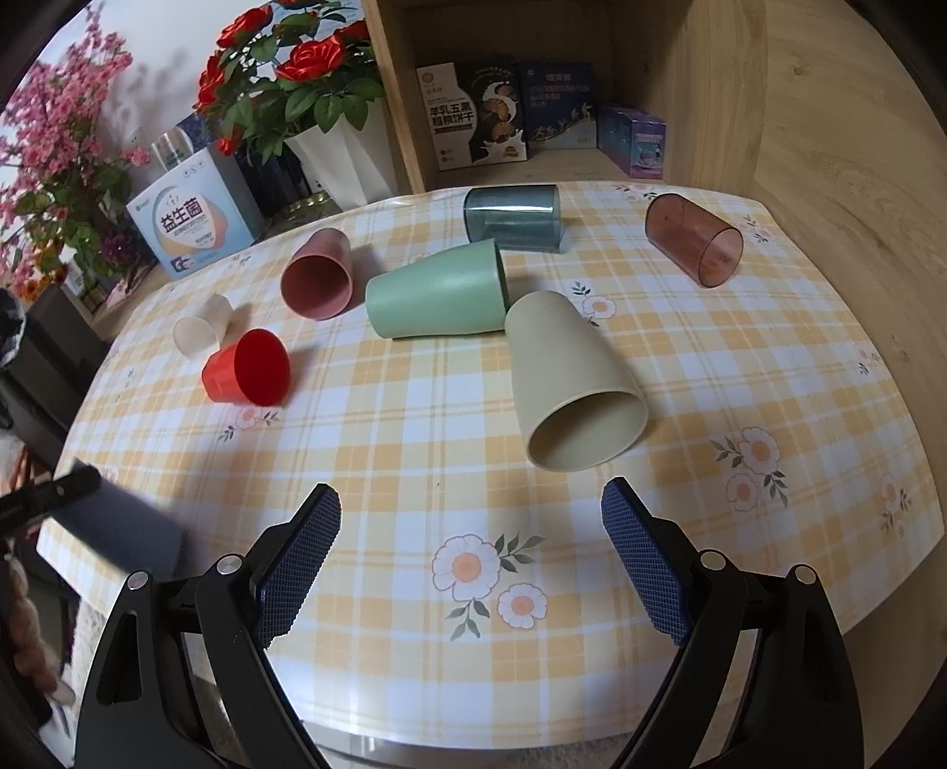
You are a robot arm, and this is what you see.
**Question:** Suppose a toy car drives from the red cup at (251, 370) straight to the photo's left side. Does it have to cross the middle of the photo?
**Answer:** No

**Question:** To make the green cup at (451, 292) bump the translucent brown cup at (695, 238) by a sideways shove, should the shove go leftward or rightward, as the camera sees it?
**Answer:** Rightward

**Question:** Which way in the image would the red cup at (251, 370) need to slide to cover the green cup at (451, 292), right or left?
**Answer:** Right

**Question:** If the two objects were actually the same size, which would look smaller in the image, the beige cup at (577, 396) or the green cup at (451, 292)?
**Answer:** The green cup

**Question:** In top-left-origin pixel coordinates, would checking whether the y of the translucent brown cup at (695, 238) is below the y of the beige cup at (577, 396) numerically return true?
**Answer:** Yes

